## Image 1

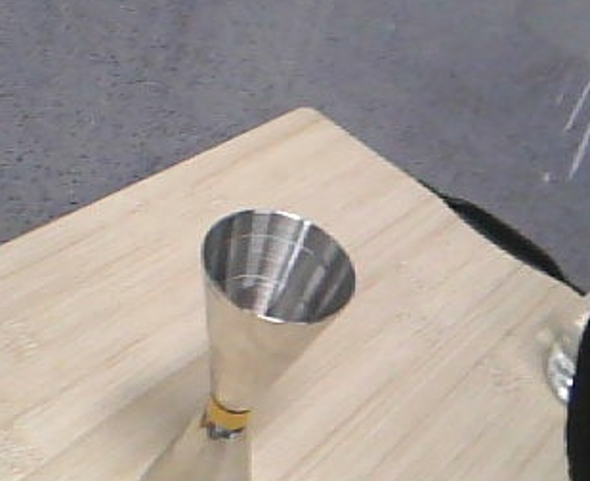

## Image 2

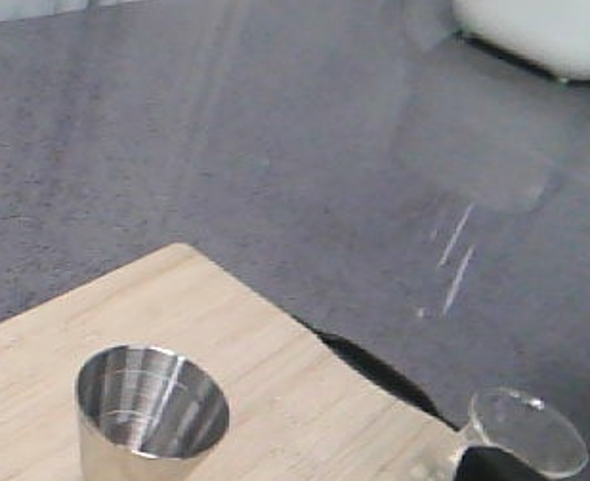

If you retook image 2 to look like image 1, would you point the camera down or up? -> down
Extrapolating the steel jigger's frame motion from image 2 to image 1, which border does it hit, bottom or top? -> top
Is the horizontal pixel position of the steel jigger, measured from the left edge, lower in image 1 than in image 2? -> no
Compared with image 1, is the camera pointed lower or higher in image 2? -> higher
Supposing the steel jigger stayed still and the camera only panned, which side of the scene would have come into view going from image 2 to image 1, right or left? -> left
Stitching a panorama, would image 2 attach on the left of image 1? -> no
